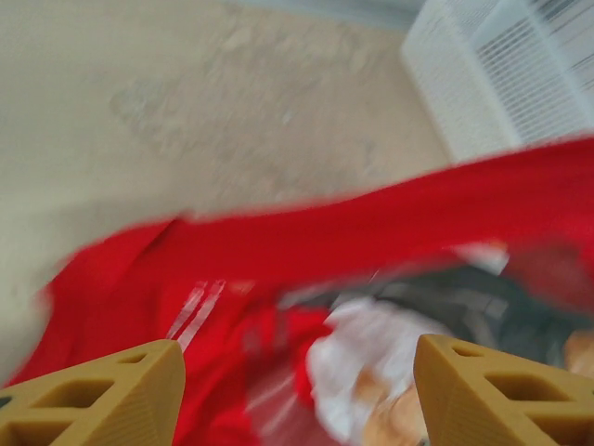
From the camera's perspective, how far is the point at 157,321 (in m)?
0.26

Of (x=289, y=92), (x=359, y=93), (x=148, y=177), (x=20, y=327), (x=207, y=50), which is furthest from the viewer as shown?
(x=359, y=93)

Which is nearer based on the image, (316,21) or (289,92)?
(289,92)

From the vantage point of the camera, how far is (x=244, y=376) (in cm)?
27.0

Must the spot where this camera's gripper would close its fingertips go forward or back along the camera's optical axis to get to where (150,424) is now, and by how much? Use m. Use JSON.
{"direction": "back", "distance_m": 0.019}

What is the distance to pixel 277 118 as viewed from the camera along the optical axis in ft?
1.30

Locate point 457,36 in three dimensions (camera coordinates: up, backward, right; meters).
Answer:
(0.220, -0.428, 0.196)

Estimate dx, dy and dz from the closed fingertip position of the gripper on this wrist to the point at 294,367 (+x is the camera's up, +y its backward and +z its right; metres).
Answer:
(-0.078, -0.183, 0.000)

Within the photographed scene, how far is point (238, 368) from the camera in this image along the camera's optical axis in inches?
10.67

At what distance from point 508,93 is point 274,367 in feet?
1.99

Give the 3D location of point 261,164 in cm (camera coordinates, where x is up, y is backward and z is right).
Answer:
(5.6, -36.8, -3.2)

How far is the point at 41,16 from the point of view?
0.31 meters

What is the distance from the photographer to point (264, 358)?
0.28 metres

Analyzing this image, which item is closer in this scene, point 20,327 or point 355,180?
point 20,327

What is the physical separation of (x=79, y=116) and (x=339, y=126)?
0.27 meters

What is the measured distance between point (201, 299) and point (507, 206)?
0.22m

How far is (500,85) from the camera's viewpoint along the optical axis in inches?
24.36

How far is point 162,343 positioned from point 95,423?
3.0cm

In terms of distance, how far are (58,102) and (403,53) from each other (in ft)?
1.49

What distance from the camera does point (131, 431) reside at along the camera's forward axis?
0.221 feet

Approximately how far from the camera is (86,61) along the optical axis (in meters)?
0.32

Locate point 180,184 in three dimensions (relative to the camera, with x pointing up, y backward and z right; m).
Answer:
(0.032, -0.321, -0.100)

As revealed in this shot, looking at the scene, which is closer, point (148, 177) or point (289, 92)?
point (148, 177)

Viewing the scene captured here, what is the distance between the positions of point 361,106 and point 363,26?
0.495ft

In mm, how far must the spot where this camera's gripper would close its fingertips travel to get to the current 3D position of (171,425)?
35

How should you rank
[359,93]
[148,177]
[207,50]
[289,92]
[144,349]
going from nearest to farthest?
1. [144,349]
2. [148,177]
3. [207,50]
4. [289,92]
5. [359,93]

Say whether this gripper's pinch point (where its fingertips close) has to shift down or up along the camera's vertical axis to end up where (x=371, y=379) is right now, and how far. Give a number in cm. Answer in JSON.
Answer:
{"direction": "down", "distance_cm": 7.8}
